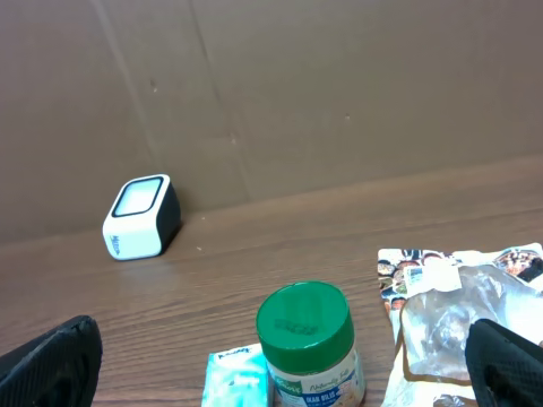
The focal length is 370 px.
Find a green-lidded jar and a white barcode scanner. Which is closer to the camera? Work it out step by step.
Green-lidded jar: pixel (309, 338), depth ~ 22.6 cm
White barcode scanner: pixel (141, 217), depth ~ 53.5 cm
Comparison: 22.6 < 53.5
Closer: green-lidded jar
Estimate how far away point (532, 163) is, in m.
0.54
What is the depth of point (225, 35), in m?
0.54
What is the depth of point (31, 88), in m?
0.60
